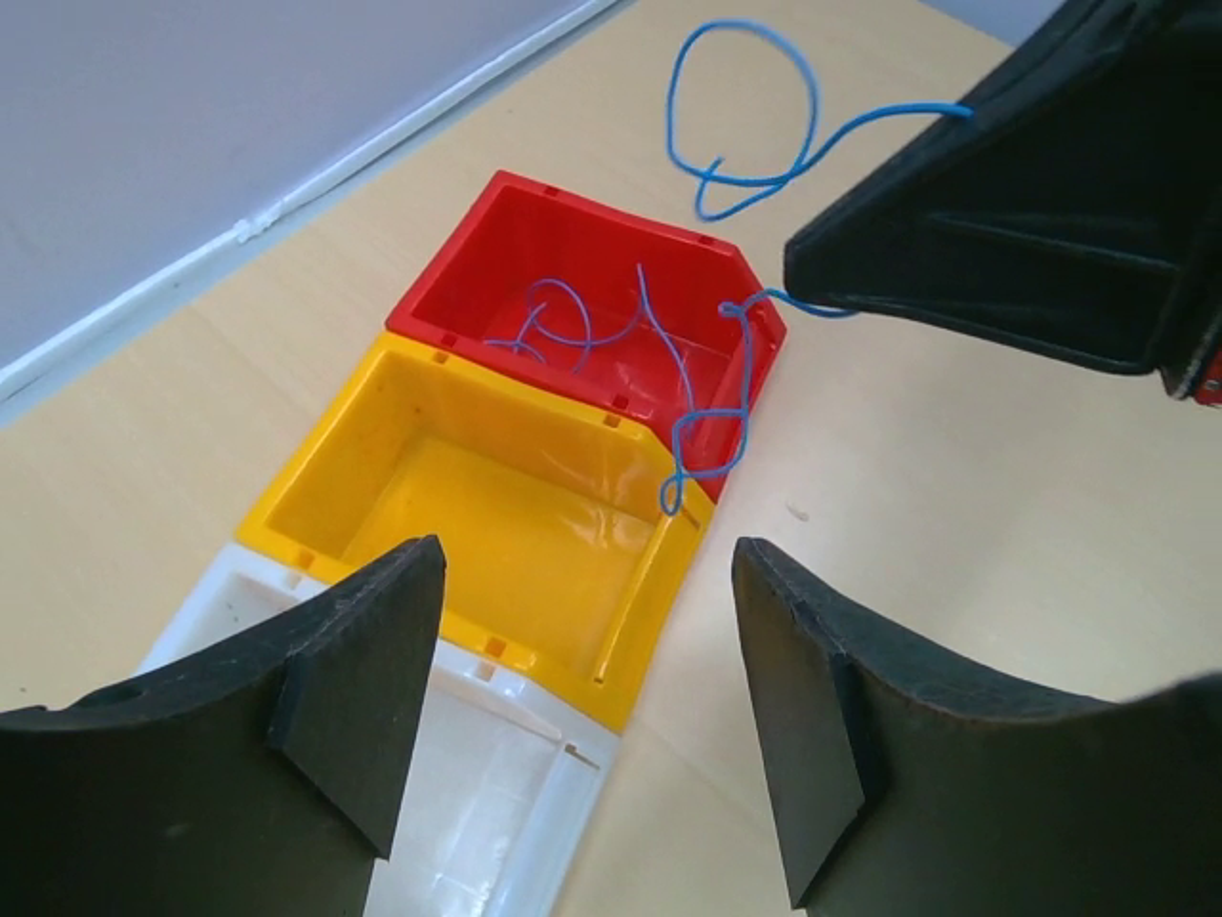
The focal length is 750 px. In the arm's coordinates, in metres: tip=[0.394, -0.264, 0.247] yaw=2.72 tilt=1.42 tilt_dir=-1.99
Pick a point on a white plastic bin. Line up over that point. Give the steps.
White plastic bin: at (510, 765)
Going straight down, the gripper lands at: (600, 735)
Offset right in the picture ≈ -0.042 m
Offset up in the picture ≈ -0.007 m
Picture right, in the arm's axes = (cos(yaw), sin(yaw)) = (cos(2.72), sin(2.72)) = (-0.912, 0.409)
Picture up, in the arm's axes = (-sin(yaw), cos(yaw)) = (-0.409, -0.912)
Move = offset right * picture right + offset up * picture up = -0.042 * (-0.912, 0.409) + (-0.007) * (-0.409, -0.912) = (0.041, -0.011) m
Target = tip + move = (0.394, -0.264) + (0.041, -0.011) = (0.435, -0.275) m
Distance to move = sqrt(0.041^2 + (-0.011)^2) = 0.042 m
Already lined up (within 0.02 m)? 0.042 >= 0.02, so no
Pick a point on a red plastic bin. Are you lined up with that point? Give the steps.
Red plastic bin: at (527, 230)
Going straight down, the gripper lands at: (600, 735)
Offset right in the picture ≈ -0.044 m
Offset up in the picture ≈ 0.269 m
Picture right, in the arm's axes = (cos(yaw), sin(yaw)) = (cos(2.72), sin(2.72)) = (-0.912, 0.409)
Picture up, in the arm's axes = (-sin(yaw), cos(yaw)) = (-0.409, -0.912)
Move = offset right * picture right + offset up * picture up = -0.044 * (-0.912, 0.409) + 0.269 * (-0.409, -0.912) = (-0.070, -0.263) m
Target = tip + move = (0.394, -0.264) + (-0.070, -0.263) = (0.324, -0.527) m
Distance to move = sqrt((-0.070)^2 + (-0.263)^2) = 0.272 m
Lined up (within 0.02 m)? 0.272 >= 0.02, so no
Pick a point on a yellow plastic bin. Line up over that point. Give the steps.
Yellow plastic bin: at (537, 486)
Going straight down, the gripper lands at: (600, 735)
Offset right in the picture ≈ -0.035 m
Offset up in the picture ≈ 0.135 m
Picture right, in the arm's axes = (cos(yaw), sin(yaw)) = (cos(2.72), sin(2.72)) = (-0.912, 0.409)
Picture up, in the arm's axes = (-sin(yaw), cos(yaw)) = (-0.409, -0.912)
Move = offset right * picture right + offset up * picture up = -0.035 * (-0.912, 0.409) + 0.135 * (-0.409, -0.912) = (-0.023, -0.137) m
Target = tip + move = (0.394, -0.264) + (-0.023, -0.137) = (0.371, -0.401) m
Distance to move = sqrt((-0.023)^2 + (-0.137)^2) = 0.139 m
Already lined up (within 0.02 m)? 0.139 >= 0.02, so no
